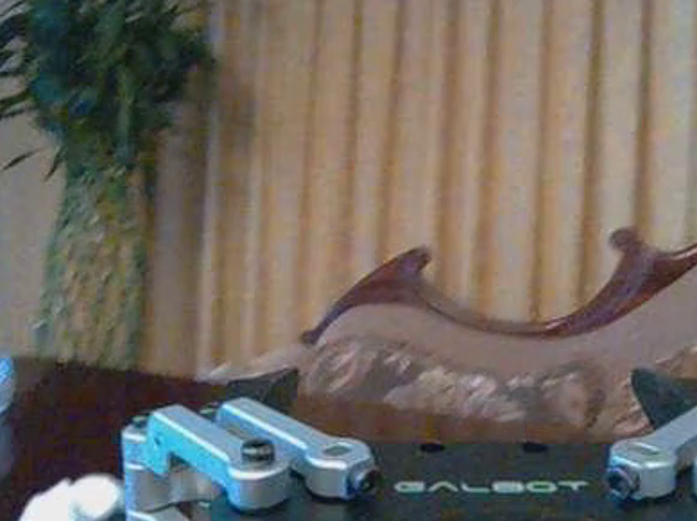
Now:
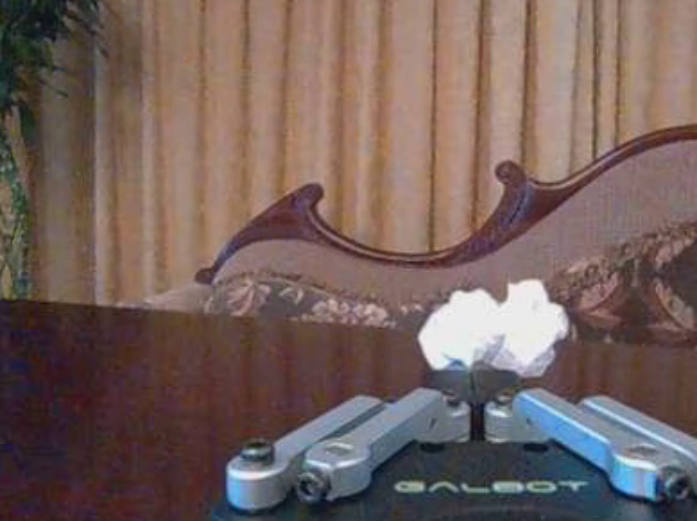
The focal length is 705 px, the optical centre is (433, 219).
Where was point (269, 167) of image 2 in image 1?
[373, 230]
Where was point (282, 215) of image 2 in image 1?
[387, 279]
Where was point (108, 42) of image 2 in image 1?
[224, 105]
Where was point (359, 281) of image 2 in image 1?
[465, 351]
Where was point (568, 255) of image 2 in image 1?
[692, 331]
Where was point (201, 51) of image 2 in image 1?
[311, 114]
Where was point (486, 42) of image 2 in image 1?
[597, 105]
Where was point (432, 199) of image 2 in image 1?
[539, 266]
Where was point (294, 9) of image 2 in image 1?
[403, 74]
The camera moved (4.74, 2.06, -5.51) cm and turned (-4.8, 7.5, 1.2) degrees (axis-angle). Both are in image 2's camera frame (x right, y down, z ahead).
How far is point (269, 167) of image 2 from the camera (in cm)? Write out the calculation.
Match in image 1: (373, 230)
Lens distortion: small
Corrected for the turn = (373, 230) rotated by (4.8, -7.5, -1.2) degrees = (278, 173)
Disparity in x = 278 - 269 = 9 px, too small to triangulate
Depth by eye ~ 259.0 cm
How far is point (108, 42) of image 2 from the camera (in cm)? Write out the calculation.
Match in image 1: (224, 105)
Lens distortion: small
Corrected for the turn = (224, 105) rotated by (4.8, -7.5, -1.2) degrees = (111, 42)
Disparity in x = 111 - 108 = 3 px, too small to triangulate
Depth by eye ~ 264.4 cm
